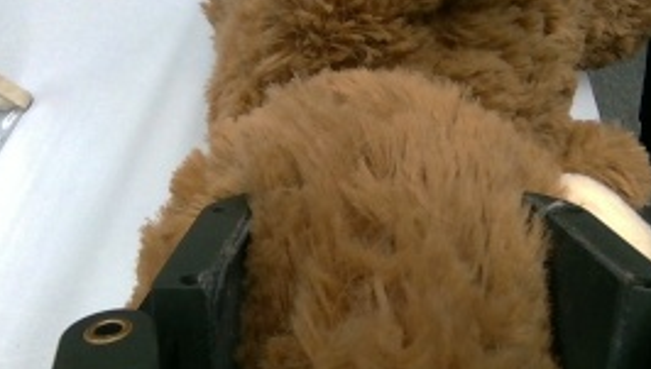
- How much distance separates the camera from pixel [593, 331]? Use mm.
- Close to 70 mm.
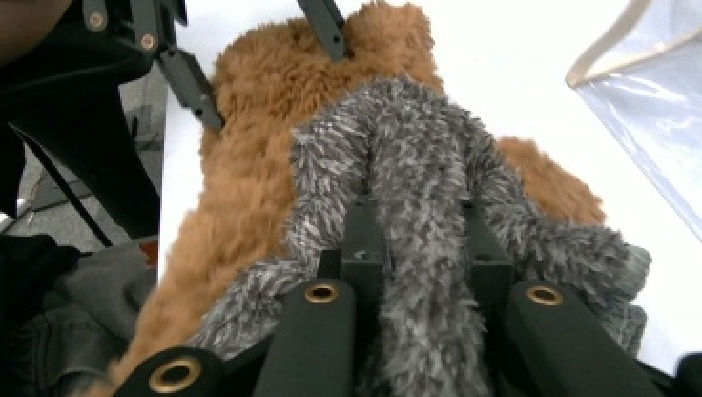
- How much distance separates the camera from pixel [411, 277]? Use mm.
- Close to 72 mm.
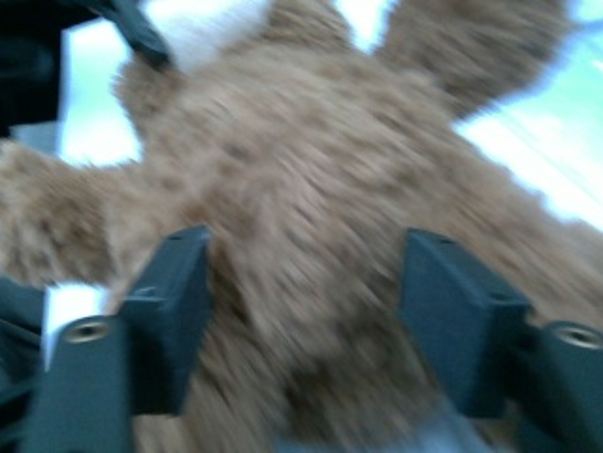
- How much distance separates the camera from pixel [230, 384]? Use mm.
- Close to 95 mm.
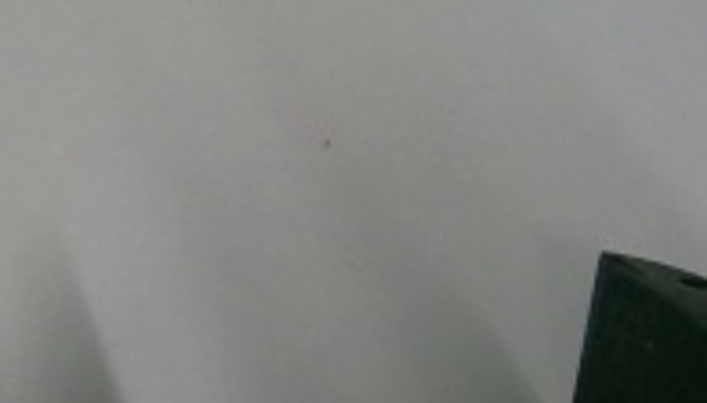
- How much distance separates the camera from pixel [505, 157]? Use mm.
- Close to 137 mm.
